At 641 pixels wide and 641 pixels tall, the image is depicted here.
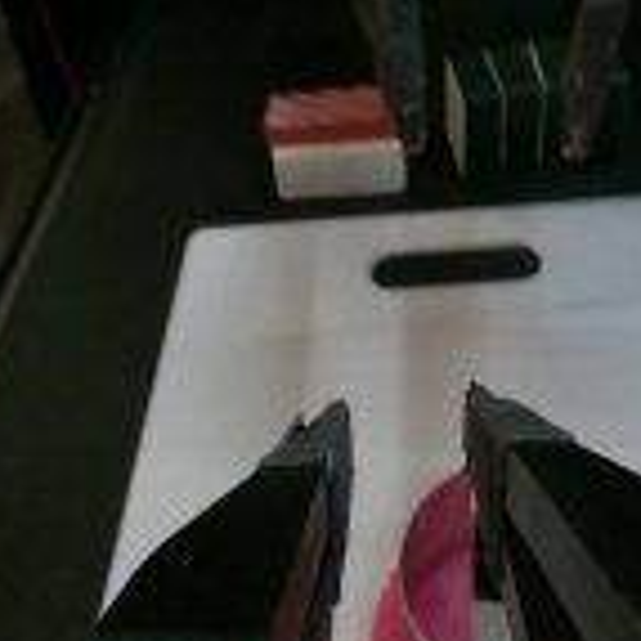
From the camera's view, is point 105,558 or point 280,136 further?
point 280,136

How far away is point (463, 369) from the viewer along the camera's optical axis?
309mm

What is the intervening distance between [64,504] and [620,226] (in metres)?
0.280

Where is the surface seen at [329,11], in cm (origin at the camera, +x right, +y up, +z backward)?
(0.7, 17.1, -52.4)

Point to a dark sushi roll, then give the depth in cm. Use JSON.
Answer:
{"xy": [495, 105], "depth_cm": 36.2}

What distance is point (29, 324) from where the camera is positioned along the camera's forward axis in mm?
366

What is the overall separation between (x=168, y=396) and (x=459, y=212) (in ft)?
0.542

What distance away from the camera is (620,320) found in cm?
31.3

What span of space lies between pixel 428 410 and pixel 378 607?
0.074m

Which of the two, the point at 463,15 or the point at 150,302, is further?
the point at 463,15

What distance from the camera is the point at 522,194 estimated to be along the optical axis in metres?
0.372

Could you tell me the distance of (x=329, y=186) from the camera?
1.277ft

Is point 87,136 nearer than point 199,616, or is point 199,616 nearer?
point 199,616

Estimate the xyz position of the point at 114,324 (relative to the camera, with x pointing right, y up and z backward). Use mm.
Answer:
(-102, -2, -356)

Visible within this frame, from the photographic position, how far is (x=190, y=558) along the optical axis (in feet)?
0.288

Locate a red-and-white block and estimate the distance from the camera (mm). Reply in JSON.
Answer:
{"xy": [329, 136], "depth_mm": 377}

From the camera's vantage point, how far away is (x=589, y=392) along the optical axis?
11.53 inches

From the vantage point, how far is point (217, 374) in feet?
1.078

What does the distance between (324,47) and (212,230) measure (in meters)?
0.161
